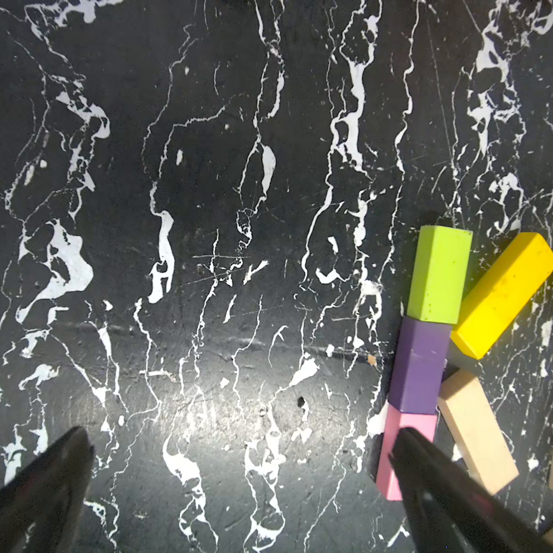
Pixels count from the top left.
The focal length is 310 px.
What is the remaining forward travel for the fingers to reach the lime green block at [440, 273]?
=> Looks like 4.8 inches.
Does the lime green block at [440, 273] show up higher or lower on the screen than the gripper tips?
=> The lime green block at [440, 273] is higher in the frame.
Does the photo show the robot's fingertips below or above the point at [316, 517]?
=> The robot's fingertips appear above the point at [316, 517] in the photo.
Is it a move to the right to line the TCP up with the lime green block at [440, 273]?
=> Yes
